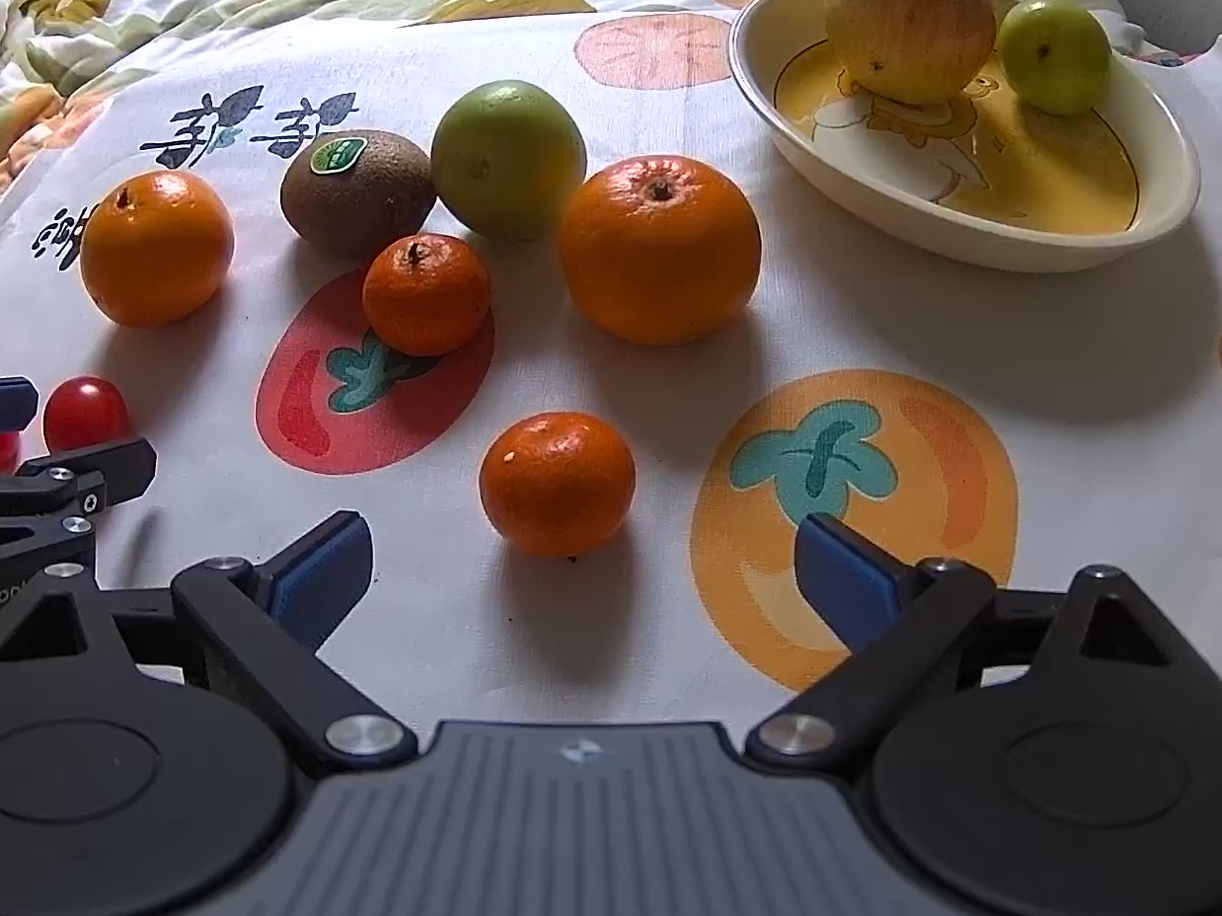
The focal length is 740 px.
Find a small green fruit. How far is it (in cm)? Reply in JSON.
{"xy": [1054, 54], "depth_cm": 24.2}
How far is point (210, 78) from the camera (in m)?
0.378
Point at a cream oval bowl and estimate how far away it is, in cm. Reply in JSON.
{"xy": [855, 176], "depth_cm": 20.7}
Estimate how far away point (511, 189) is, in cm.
22.8
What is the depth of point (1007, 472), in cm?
18.0
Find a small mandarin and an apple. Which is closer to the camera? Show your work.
Small mandarin: at (559, 484), depth ≈ 16.6 cm
Apple: at (909, 20), depth ≈ 23.6 cm
Depths: 16.6 < 23.6
Closer: small mandarin
